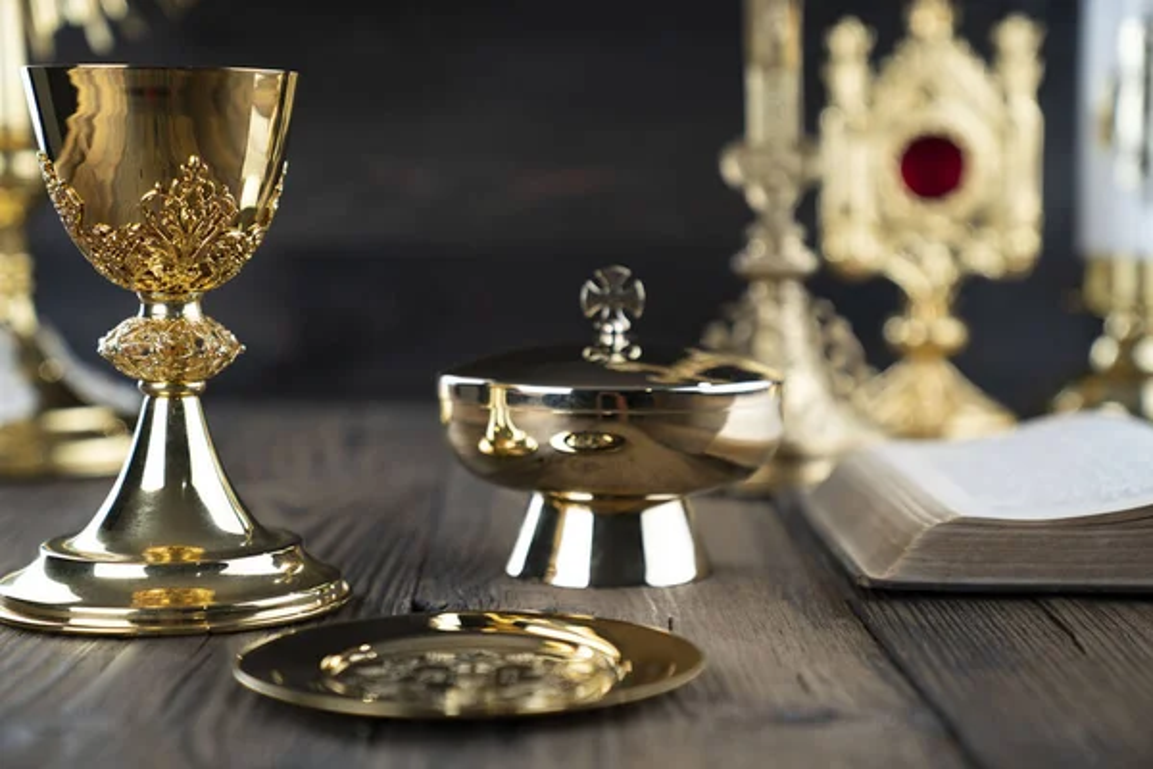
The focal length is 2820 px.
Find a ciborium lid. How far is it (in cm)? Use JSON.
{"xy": [610, 366], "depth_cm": 113.7}
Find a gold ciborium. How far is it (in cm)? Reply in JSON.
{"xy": [612, 443], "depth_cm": 111.5}
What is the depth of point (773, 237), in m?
1.50
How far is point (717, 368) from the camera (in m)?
1.15
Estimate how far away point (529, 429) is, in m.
1.12
